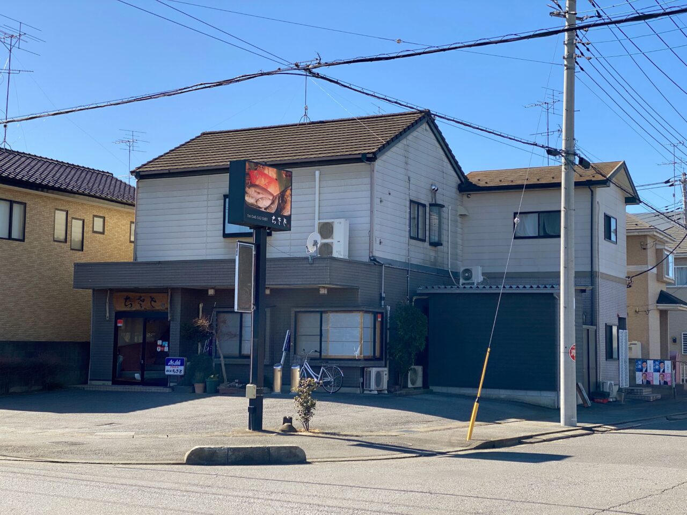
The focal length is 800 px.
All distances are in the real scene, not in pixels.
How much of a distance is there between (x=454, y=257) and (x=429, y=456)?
16865mm

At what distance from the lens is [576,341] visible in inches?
1011

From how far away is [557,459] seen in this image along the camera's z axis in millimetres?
13508

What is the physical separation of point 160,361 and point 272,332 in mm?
4520

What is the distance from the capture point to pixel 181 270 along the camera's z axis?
82.4 feet

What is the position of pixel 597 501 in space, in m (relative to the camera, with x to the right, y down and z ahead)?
(2.97, 2.86, 9.39)

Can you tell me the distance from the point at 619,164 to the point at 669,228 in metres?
20.4

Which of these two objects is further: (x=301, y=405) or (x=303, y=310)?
(x=303, y=310)

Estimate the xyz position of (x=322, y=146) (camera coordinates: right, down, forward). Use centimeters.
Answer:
(-71, -369, 2672)

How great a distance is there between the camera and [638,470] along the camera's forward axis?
12.0 m

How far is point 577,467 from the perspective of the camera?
12367 mm

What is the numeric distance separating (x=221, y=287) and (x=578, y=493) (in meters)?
17.0

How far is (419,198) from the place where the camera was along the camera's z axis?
27906 mm

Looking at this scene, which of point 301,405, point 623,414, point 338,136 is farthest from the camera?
point 338,136

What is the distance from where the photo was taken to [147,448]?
14.2 meters

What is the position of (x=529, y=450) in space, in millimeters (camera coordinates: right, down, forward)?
(3504, 3636, 15109)

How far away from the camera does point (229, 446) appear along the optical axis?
1393cm

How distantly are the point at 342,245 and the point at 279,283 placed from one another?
7.63 ft

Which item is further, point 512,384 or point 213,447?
point 512,384

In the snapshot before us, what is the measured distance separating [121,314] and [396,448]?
50.1ft

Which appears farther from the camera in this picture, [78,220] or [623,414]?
[78,220]

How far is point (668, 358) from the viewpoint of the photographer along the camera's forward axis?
41188mm

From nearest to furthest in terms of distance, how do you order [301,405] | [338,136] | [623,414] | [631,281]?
[301,405] < [623,414] < [338,136] < [631,281]
